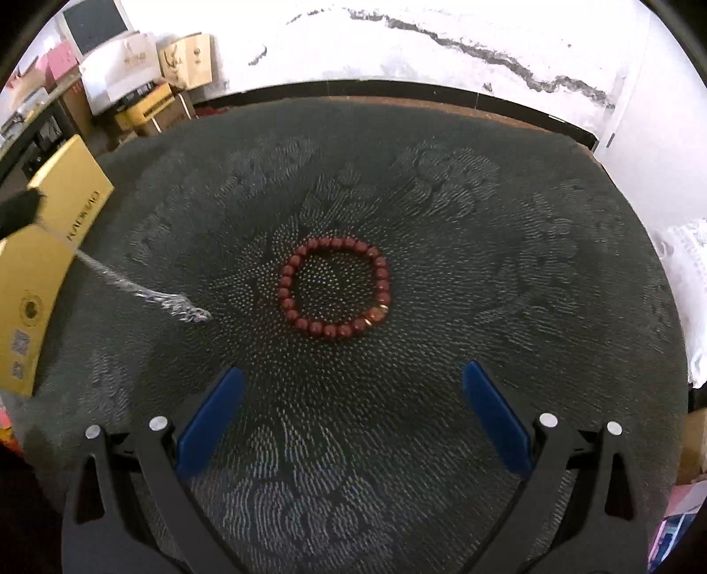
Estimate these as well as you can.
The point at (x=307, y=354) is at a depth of 5.4 inches.
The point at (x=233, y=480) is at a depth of 4.1 inches.
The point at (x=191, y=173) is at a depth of 8.9 inches.
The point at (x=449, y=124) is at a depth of 9.5 inches.
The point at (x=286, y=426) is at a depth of 4.7 inches.
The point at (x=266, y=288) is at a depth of 6.2 inches.
